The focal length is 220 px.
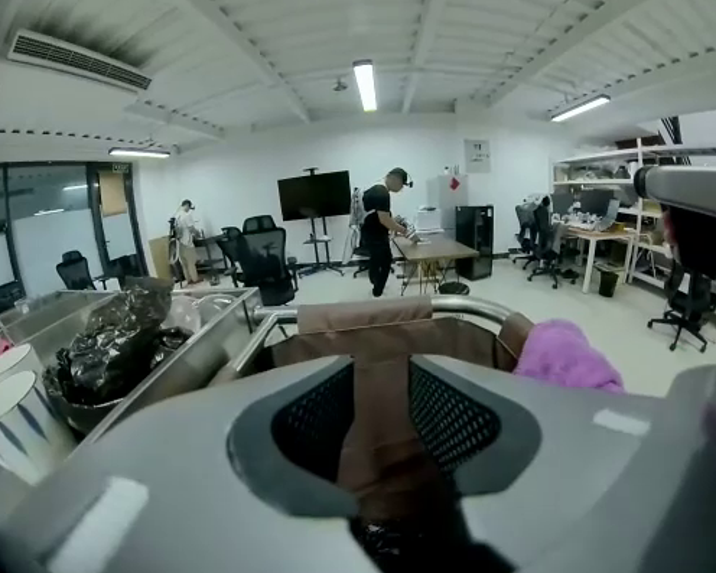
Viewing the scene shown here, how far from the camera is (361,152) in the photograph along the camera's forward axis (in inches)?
124.18

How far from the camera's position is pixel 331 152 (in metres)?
3.195

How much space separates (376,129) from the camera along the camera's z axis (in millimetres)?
3008

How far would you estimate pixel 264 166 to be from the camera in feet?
10.893

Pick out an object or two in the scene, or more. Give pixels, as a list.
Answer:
- person (380, 224)
- cloth (568, 357)

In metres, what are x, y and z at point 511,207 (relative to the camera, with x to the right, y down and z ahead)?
(2.682, -1.297, 3.087)

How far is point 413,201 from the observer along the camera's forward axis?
10.830 feet

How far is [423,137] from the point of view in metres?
2.973

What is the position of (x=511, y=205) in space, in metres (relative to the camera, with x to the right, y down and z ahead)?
(2.681, -1.322, 3.079)

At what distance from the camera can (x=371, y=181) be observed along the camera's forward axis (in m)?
3.281

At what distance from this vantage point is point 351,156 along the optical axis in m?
3.191
